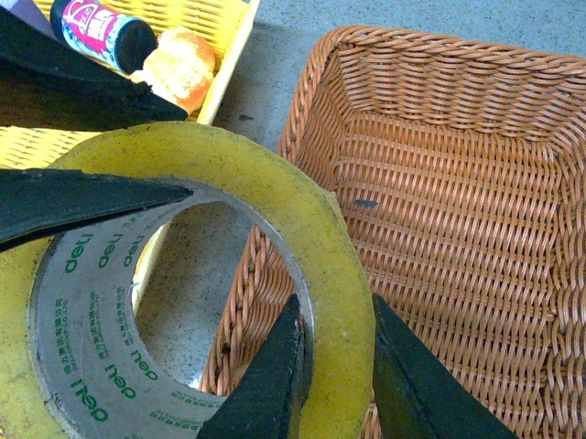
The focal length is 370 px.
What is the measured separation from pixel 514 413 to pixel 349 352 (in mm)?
207

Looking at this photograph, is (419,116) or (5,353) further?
(419,116)

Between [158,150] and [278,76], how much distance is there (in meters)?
0.270

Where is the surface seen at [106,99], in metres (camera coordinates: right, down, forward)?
(-0.047, -0.032, 0.091)

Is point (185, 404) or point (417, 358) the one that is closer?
point (417, 358)

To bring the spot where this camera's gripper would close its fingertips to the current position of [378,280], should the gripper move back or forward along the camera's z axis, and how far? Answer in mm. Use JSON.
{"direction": "forward", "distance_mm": 156}

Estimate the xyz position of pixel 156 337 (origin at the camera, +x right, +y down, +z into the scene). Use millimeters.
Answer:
(-101, 84, 267)

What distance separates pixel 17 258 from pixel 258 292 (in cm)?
14.0

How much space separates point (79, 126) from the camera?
10.1 centimetres

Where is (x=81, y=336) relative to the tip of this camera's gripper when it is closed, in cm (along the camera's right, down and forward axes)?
(-7.2, 1.1, 0.9)

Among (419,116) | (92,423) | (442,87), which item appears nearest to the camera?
(92,423)

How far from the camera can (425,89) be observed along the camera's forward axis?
27.8 cm

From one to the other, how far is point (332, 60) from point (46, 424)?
10.22 inches

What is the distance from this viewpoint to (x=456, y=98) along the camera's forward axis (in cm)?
27.6

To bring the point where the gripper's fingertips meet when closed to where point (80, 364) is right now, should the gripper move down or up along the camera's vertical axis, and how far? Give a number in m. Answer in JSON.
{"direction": "down", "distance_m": 0.018}

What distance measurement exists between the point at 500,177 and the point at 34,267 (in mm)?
292

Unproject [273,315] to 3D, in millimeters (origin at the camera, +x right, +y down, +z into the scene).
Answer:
(-13, 59, 235)

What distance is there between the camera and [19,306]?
0.300 feet

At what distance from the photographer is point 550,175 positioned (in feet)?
0.898

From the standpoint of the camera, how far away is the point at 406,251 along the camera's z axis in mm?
262

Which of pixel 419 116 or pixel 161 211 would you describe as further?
pixel 419 116

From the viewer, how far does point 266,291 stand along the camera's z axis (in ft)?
0.742

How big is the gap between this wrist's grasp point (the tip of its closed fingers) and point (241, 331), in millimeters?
116

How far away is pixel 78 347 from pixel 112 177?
0.189 feet

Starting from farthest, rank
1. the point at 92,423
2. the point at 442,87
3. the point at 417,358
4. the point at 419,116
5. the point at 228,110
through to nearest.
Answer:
the point at 228,110 > the point at 419,116 > the point at 442,87 > the point at 92,423 > the point at 417,358

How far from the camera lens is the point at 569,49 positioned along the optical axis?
32.6cm

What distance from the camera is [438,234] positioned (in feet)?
0.867
